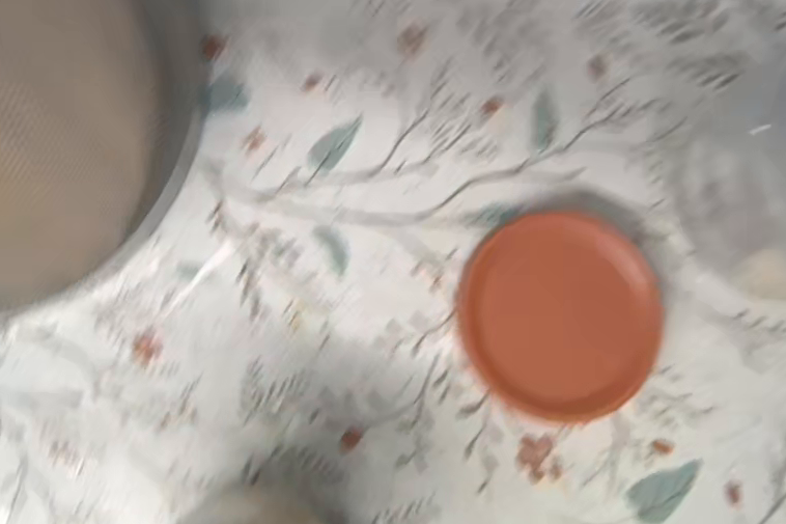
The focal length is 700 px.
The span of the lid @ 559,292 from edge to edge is 81 mm.
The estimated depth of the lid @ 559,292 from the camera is 288 mm.
